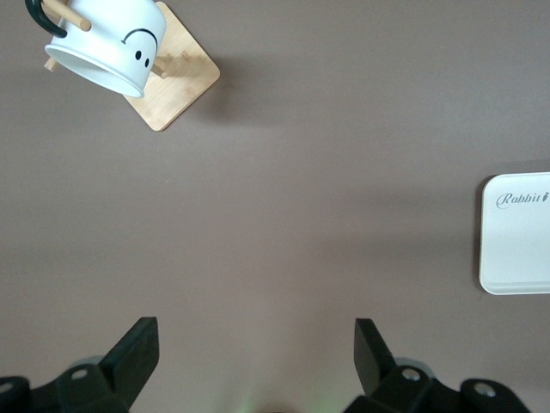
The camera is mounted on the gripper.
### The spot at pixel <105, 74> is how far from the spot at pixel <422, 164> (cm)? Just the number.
50.3

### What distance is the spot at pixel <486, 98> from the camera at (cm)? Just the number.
56.3

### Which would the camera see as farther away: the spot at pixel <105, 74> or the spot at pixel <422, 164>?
spot at pixel <422, 164>

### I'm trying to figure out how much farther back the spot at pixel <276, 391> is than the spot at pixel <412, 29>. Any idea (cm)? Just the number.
12.2

